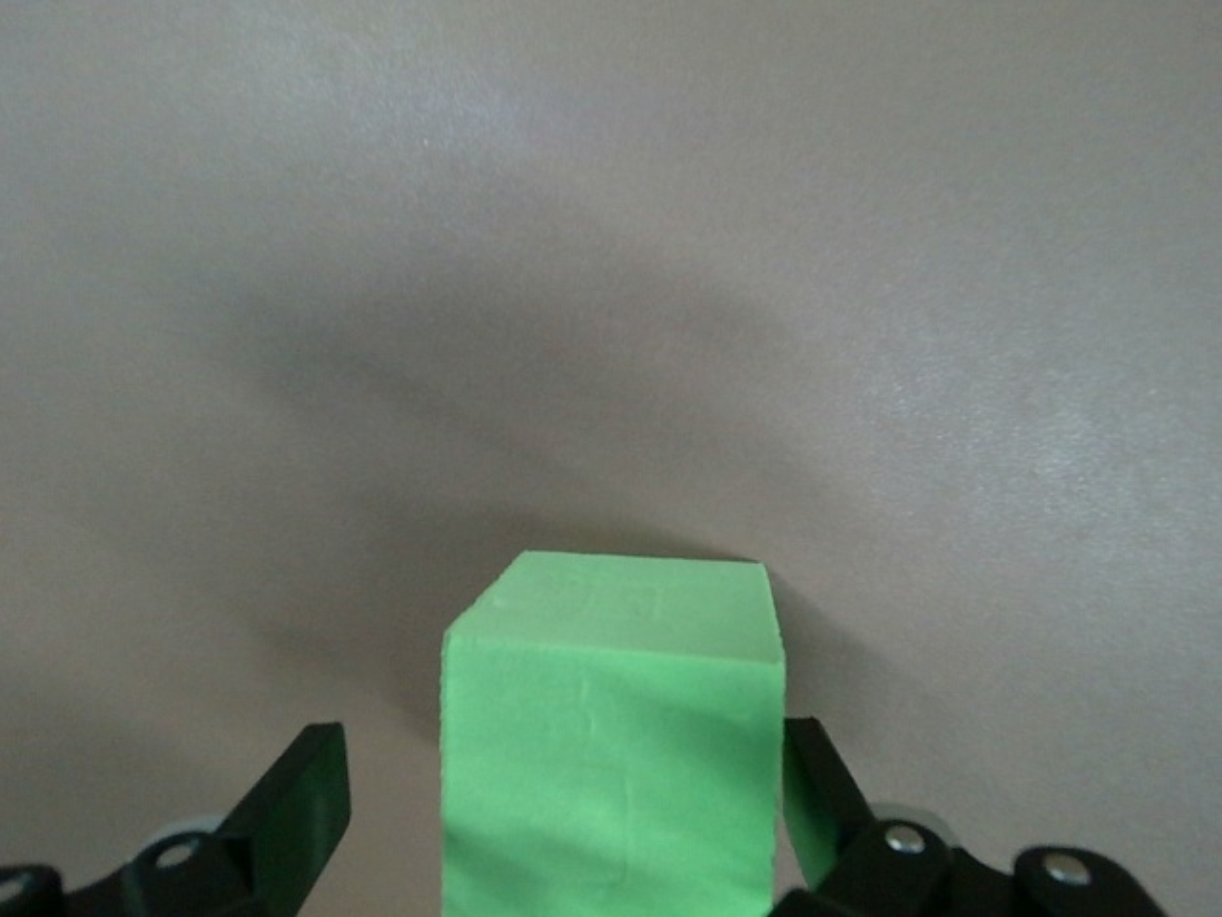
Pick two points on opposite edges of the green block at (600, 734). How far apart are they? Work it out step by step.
Real size ≈ 5.6 cm
Edge pixels: (443, 734), (781, 734)
Apparent size = 781 - 443 = 338 px
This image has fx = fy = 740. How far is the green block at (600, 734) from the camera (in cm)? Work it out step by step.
Depth = focal length × real size / apparent size = 740 × 5.6 / 338 = 12.3 cm
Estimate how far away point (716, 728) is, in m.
0.117
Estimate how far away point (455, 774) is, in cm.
12.4
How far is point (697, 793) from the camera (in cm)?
11.8
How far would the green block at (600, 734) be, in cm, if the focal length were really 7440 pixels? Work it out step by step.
Depth = focal length × real size / apparent size = 7440 × 5.6 / 338 = 123.3 cm
